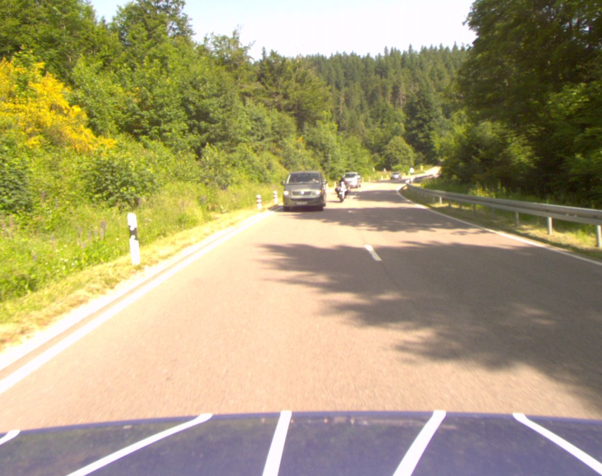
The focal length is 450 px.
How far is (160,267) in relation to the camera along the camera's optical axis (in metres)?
9.01

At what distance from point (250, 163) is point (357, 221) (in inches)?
1111

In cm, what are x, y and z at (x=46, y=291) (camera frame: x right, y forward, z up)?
(-444, 791, -90)

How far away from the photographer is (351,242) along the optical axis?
11969mm

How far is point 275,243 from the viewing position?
11928 mm

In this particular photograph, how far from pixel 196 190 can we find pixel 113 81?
1944cm

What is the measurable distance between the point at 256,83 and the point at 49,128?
53.7m

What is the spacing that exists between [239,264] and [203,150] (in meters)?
30.6

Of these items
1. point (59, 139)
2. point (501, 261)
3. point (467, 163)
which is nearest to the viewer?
point (501, 261)

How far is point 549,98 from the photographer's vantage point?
25.5 meters

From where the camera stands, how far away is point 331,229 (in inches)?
578

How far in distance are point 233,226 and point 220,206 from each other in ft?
23.7

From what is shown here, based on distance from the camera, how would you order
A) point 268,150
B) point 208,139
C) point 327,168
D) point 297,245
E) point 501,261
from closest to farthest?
point 501,261 → point 297,245 → point 208,139 → point 268,150 → point 327,168

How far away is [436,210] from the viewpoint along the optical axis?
21481 millimetres

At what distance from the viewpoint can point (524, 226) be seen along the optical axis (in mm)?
15359

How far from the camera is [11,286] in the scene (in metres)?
7.16

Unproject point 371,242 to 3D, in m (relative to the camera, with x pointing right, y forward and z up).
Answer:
(1.78, 11.73, -0.07)

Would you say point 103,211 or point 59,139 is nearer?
point 103,211

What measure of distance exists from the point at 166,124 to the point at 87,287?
31281 millimetres

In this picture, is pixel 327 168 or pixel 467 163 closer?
pixel 467 163

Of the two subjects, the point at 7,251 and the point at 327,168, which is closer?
the point at 7,251

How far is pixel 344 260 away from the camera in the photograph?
9.39 m

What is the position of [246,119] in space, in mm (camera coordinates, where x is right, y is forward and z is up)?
(-5967, 48042, 12923)
